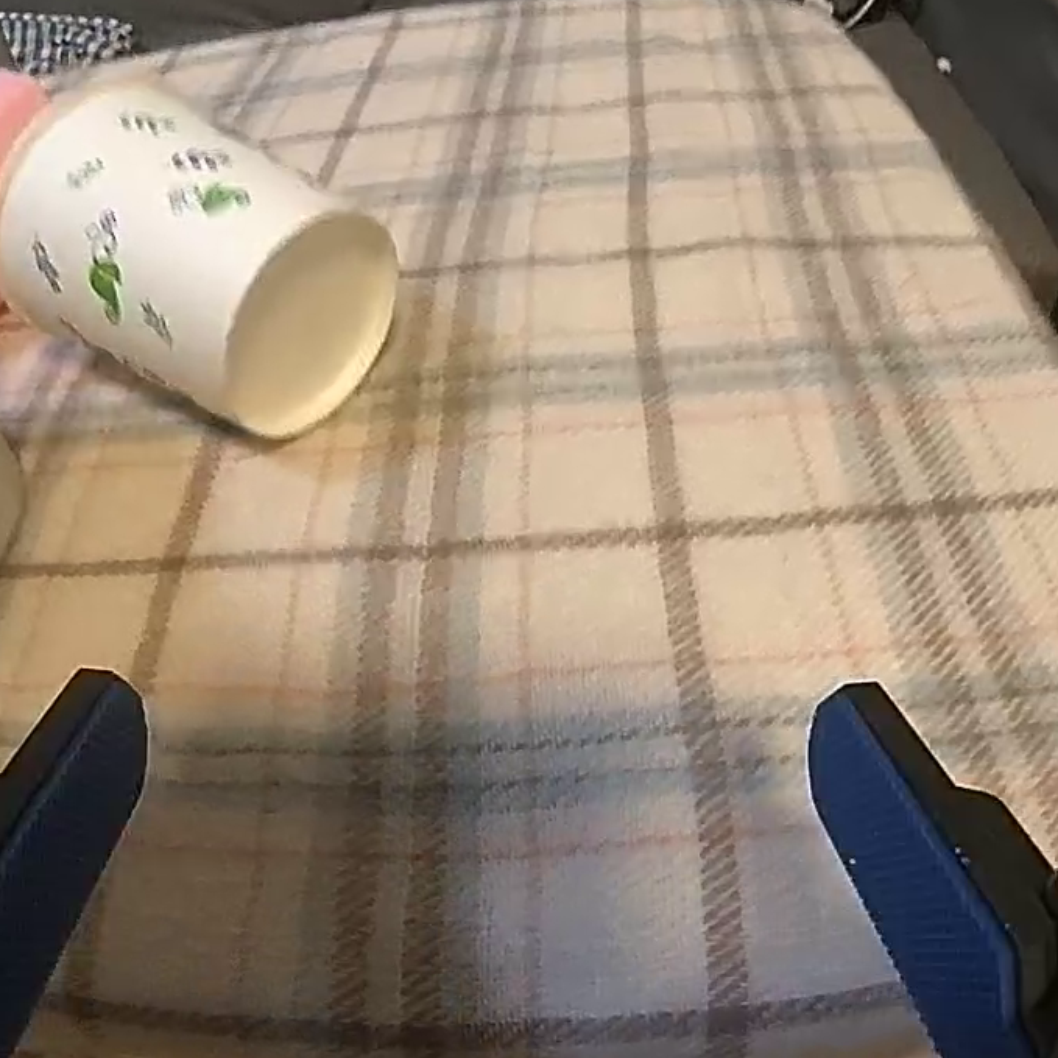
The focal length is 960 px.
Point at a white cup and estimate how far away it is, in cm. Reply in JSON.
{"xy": [139, 232], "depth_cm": 18.7}
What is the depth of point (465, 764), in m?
0.153
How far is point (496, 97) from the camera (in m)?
0.327
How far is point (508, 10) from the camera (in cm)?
38.7
